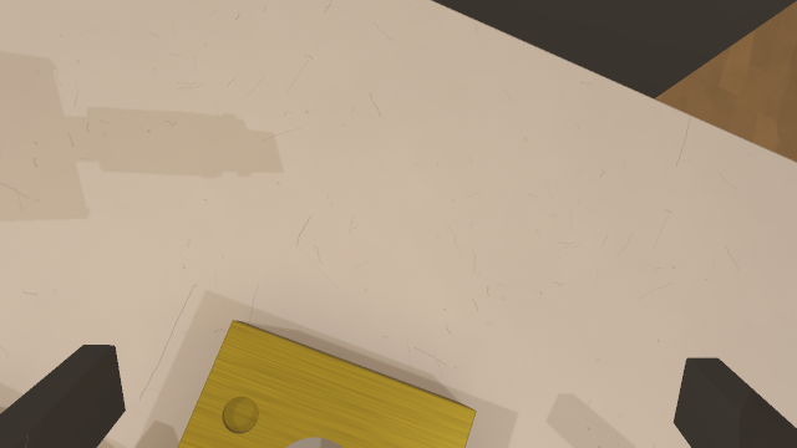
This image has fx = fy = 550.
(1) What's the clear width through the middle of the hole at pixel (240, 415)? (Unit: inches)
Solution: About 0.6 in.
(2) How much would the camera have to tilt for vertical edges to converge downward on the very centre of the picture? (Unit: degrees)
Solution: About 14 deg.
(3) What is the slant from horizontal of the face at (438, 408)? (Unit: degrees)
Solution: About 0 deg.
